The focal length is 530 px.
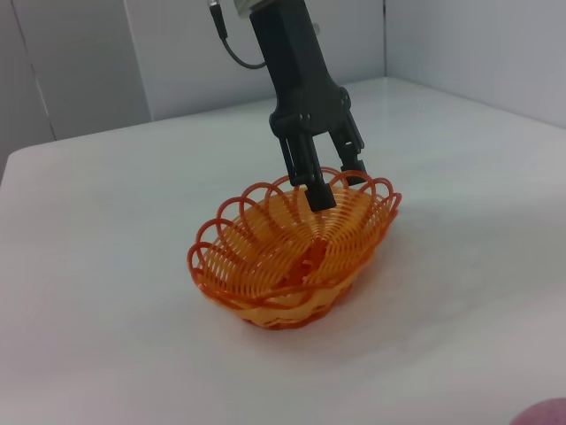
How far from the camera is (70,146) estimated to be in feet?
2.425

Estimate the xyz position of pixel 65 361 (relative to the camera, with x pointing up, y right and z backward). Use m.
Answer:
(-0.088, -0.133, -0.322)

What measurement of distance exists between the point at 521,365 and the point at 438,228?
15.3 cm

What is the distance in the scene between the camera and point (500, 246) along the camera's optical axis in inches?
15.11

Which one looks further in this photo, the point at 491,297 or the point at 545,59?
the point at 545,59

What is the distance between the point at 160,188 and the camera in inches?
22.11

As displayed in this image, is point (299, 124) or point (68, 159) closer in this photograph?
point (299, 124)

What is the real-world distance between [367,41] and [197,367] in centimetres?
69.8

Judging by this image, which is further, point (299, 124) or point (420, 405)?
point (299, 124)

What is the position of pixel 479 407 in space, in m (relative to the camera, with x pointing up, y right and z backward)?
(-0.092, 0.090, -0.256)

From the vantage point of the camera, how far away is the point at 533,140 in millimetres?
563

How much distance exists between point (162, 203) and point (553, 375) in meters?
0.372

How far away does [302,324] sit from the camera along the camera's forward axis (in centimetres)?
32.5

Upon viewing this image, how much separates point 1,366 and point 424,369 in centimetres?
24.8

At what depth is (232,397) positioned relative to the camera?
0.280m

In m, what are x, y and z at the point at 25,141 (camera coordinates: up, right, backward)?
(0.144, -0.524, -1.075)

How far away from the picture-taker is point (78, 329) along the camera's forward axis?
350 mm

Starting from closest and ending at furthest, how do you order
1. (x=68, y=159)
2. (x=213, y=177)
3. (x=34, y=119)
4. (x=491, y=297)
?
1. (x=491, y=297)
2. (x=213, y=177)
3. (x=68, y=159)
4. (x=34, y=119)

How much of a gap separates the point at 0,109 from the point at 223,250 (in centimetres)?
86.9

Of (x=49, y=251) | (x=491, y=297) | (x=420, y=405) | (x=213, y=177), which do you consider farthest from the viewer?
(x=213, y=177)

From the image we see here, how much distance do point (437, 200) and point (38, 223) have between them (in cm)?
36.9

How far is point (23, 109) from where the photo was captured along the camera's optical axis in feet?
3.429

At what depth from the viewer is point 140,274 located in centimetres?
40.6
